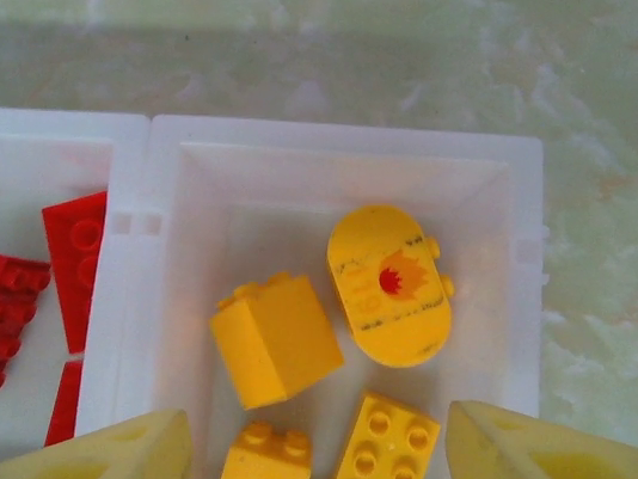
Input: distance camera the spot at pixel (210,472)
Output: Around 199 mm.
Input: distance camera the yellow bin at (527,315)
Output: Around 134 mm.
Input: distance camera the spot at pixel (507,189)
Output: Around 141 mm.
